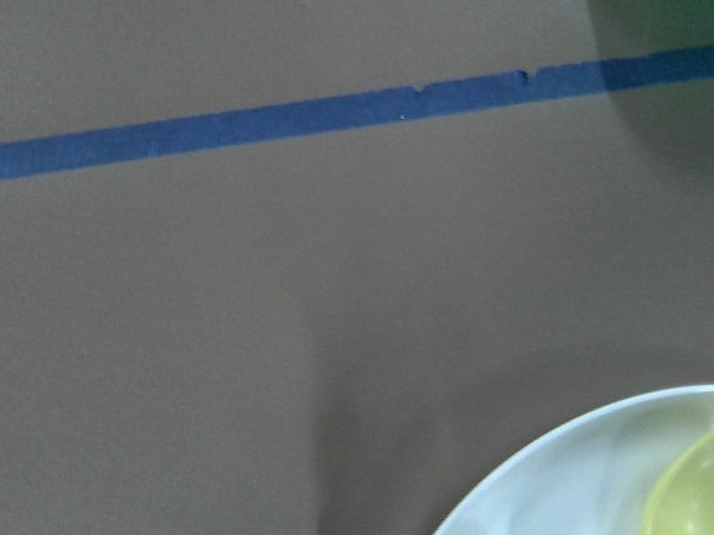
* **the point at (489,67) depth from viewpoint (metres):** 0.17
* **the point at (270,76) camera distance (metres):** 0.17
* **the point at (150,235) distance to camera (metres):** 0.16
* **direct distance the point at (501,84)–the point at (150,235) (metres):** 0.11
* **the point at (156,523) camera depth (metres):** 0.16
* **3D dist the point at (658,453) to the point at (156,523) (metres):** 0.14
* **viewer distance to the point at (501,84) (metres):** 0.17
